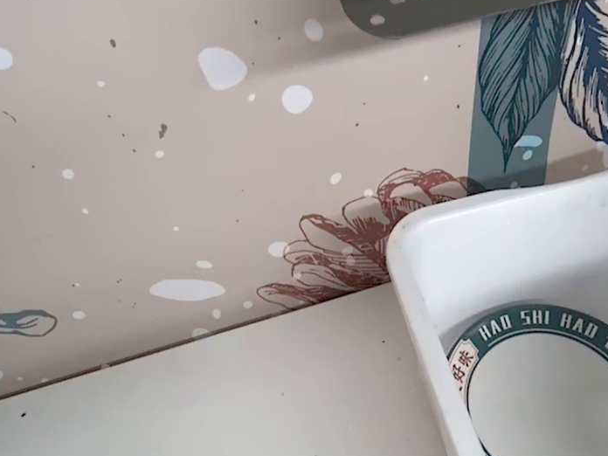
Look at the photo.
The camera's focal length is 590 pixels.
i need the depth for the spot at pixel column 134, row 68
(in cm)
Answer:
41.9 cm
From where this photo was taken, how far away is the spot at pixel column 606, row 231, in cm?
Answer:
47.5 cm
Need depth of the spot at pixel column 118, row 270 from the camera. (in cm)
Answer:
52.0 cm
Distance of the spot at pixel column 267, row 65 from the lens, in cm?
Answer:
44.1 cm
Tell me how far into the scene the spot at pixel column 492, row 86 sits, measured from the camera. (in cm)
Answer:
50.2 cm
What distance separates the spot at pixel column 171, row 107 from the camera, in cm?
Answer:
44.2 cm
